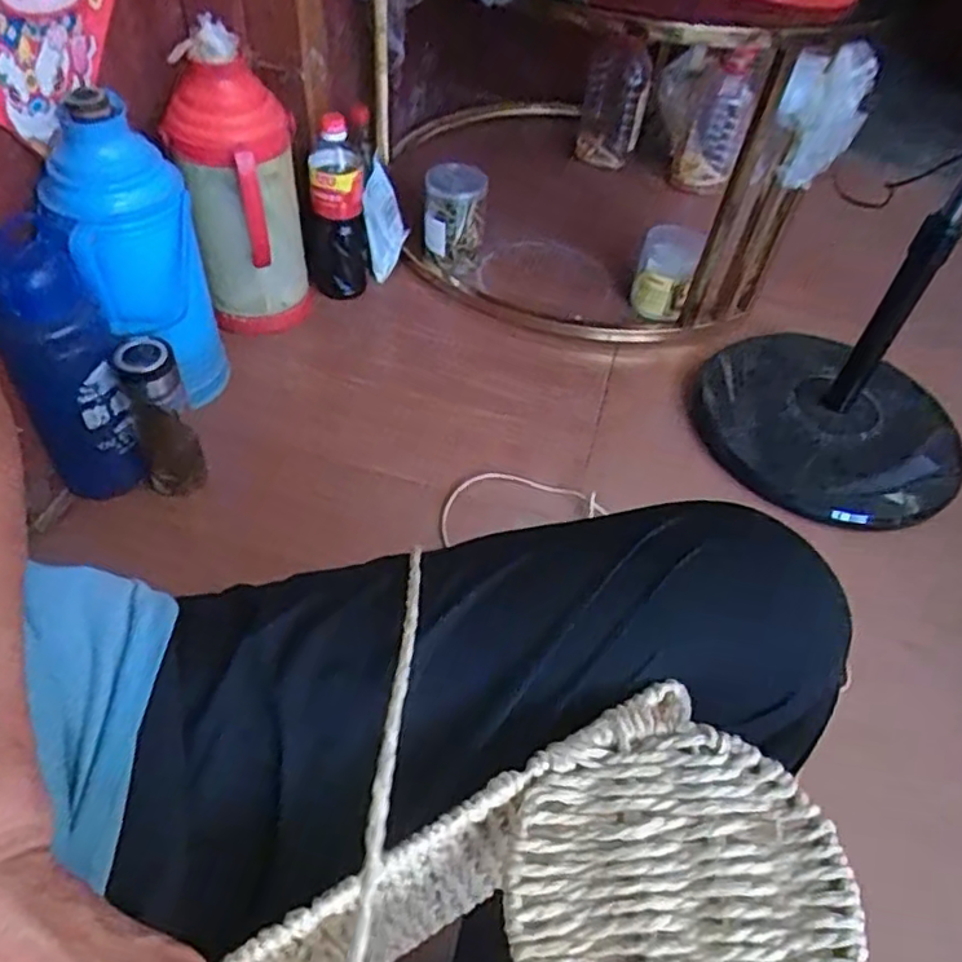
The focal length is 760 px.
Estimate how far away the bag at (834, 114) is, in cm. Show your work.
Edge pixels: (849, 42), (796, 190)
Physical size ≈ 21.4 cm
Size in the image = √((849 - 796)² + (190 - 42)²) = 157 px
Distance = focal length × physical size / size in the image = 760 × 21.4 / 157 = 103.6 cm
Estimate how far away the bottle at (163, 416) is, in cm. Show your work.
Edge pixels: (136, 336), (185, 495)
Physical size ≈ 19.1 cm
Size in the image = √((185 - 136)² + (495 - 336)²) = 166 px
Distance = focal length × physical size / size in the image = 760 × 19.1 / 166 = 87.4 cm
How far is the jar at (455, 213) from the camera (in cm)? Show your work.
Edge pixels: (461, 163), (449, 275)
Physical size ≈ 18.5 cm
Size in the image = √((461 - 449)² + (275 - 163)²) = 113 px
Distance = focal length × physical size / size in the image = 760 × 18.5 / 113 = 124.4 cm
